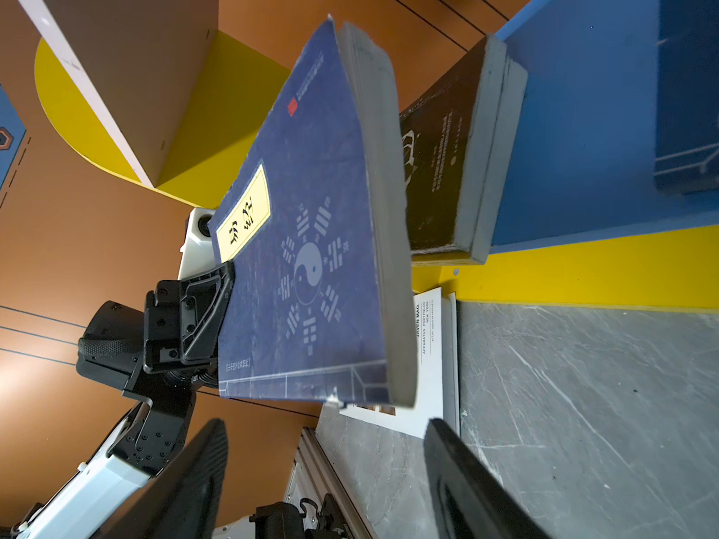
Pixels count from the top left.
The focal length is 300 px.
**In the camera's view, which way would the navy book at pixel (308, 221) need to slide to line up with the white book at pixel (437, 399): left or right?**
Right.

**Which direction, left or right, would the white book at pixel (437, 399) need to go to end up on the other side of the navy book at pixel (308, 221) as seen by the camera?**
Left.

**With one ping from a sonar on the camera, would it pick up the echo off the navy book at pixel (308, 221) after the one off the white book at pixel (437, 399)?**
No.

